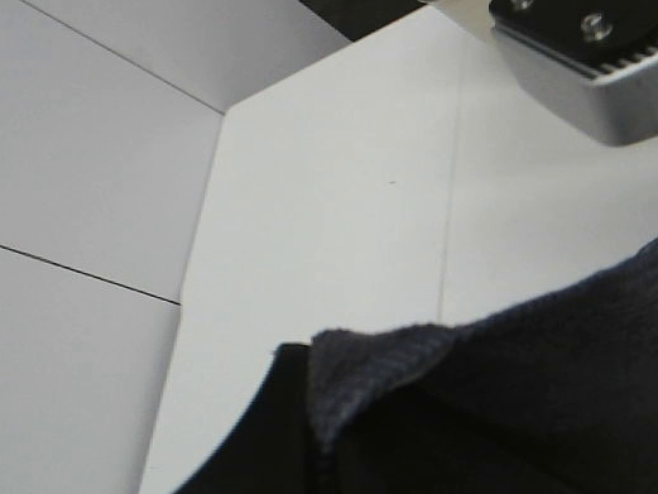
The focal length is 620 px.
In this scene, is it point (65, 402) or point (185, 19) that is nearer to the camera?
point (65, 402)

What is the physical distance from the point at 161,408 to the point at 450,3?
80.3cm

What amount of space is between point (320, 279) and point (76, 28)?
0.657 m

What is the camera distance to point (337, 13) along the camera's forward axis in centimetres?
255.0

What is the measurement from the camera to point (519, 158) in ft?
2.214

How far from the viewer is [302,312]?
0.864 metres

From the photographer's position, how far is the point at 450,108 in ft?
2.558

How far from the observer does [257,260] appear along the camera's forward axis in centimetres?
99.5

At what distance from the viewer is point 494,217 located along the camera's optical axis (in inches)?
26.57

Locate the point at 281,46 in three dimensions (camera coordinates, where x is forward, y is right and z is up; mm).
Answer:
(1442, -112, 470)

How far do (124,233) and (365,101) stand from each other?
1.613ft

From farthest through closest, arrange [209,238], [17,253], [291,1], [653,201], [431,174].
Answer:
[291,1] > [209,238] > [17,253] > [431,174] > [653,201]

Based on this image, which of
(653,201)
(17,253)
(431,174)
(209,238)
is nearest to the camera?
(653,201)

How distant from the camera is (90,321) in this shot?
3.395 ft

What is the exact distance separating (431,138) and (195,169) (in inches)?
22.89

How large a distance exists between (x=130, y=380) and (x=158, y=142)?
0.439 metres

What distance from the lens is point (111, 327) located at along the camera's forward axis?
1056 millimetres

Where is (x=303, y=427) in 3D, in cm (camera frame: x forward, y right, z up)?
(8.8, -0.4, -2.5)

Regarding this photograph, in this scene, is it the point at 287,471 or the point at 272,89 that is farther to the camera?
the point at 272,89

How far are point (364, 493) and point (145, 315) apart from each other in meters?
1.085

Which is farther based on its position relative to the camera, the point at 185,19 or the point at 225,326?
the point at 185,19

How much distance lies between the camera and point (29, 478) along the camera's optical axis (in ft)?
3.083

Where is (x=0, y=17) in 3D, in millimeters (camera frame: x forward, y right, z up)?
(995, -533, 374)
